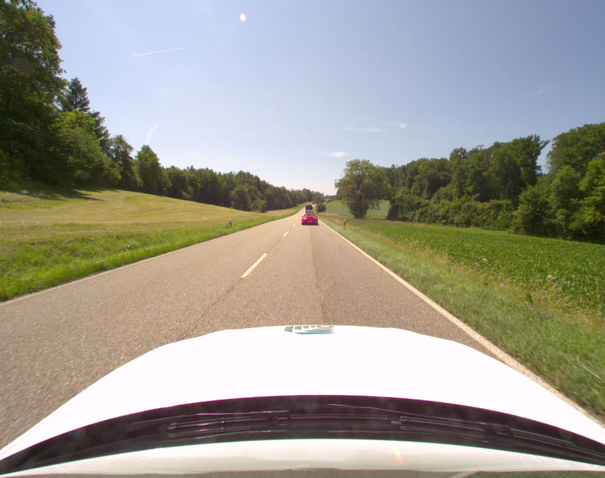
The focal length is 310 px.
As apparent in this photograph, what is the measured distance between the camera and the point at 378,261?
371 inches

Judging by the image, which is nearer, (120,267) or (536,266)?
(120,267)

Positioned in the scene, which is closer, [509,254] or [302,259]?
[302,259]

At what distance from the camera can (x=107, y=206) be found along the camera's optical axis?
30506 millimetres

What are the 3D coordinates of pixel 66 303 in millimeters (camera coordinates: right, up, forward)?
(-3977, -1051, 5320)

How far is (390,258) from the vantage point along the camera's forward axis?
30.1 feet

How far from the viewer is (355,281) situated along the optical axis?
22.0 feet

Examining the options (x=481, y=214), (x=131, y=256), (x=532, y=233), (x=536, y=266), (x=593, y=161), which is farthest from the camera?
(x=481, y=214)

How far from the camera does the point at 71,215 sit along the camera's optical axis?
19119 millimetres

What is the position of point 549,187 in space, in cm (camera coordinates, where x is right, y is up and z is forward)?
(4554, 938, 5540)

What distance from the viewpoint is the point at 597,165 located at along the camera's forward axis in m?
45.7

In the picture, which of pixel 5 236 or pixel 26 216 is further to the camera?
pixel 26 216

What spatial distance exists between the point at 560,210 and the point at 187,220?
60.1 m

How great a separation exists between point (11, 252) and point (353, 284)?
8.87 m

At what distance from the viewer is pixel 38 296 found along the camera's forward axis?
575 centimetres

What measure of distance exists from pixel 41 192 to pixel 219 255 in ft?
93.7

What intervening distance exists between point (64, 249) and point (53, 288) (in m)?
4.34

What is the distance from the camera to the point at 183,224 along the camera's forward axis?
75.1 feet

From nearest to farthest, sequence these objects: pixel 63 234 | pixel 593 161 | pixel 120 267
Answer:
pixel 120 267 → pixel 63 234 → pixel 593 161

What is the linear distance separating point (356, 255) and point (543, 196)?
195 ft

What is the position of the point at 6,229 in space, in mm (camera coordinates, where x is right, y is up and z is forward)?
(-9415, 324, 9836)

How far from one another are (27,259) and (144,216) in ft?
62.6

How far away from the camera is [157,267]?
28.3 ft
